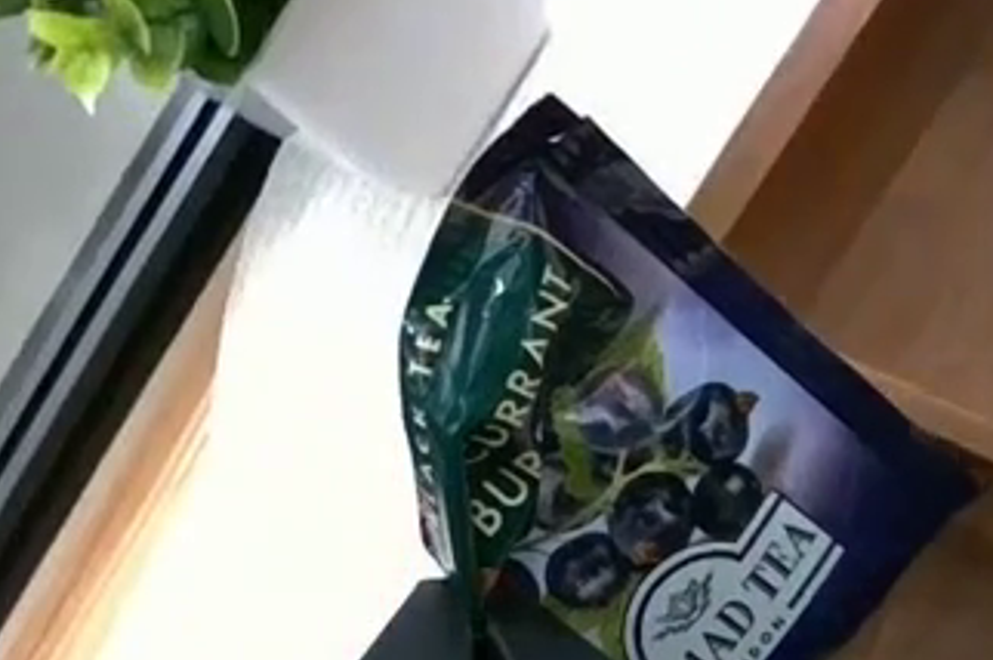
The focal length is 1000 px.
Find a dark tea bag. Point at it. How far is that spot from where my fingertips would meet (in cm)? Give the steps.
Where the fingertips would meet: pixel (492, 638), depth ~ 11.0 cm
Dark tea bag: pixel (683, 482), depth ~ 10.9 cm
Ahead = object depth - fingertip depth = 10.9 - 11.0 = -0.1 cm
Right of the fingertips ~ 2.1 cm
Down from the fingertips ~ -1.7 cm
Distance = sqrt(ahead**2 + right**2 + down**2) = sqrt((-0.1)**2 + 2.1**2 + (-1.7)**2) = 2.7 cm
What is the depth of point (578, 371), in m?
0.106
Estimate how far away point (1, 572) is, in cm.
26.7
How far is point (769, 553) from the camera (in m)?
0.110
